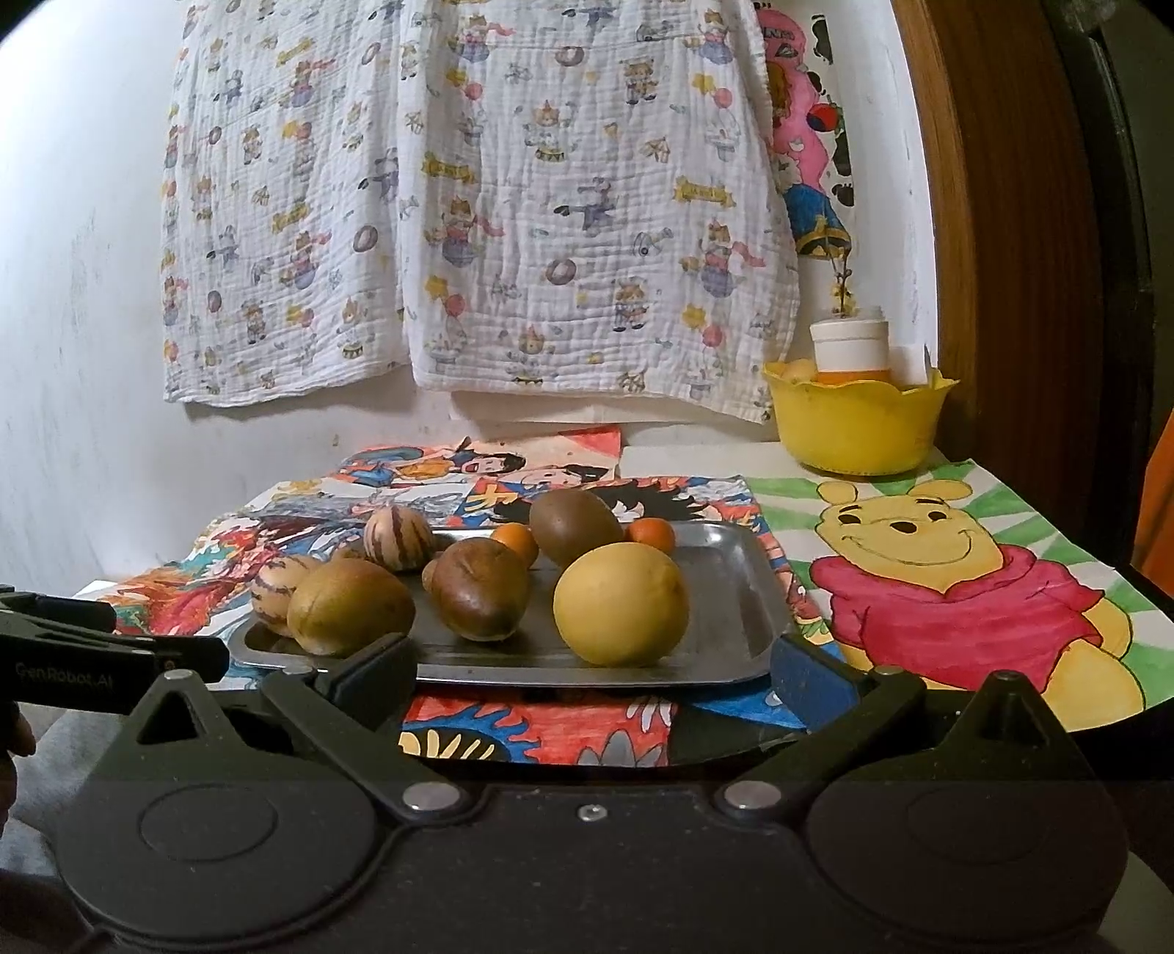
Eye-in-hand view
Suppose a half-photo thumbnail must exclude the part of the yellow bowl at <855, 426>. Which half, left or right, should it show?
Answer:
left
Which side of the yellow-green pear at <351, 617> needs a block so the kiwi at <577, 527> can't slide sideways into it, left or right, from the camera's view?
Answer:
right
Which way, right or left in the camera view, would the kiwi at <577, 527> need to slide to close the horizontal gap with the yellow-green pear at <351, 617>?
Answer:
left
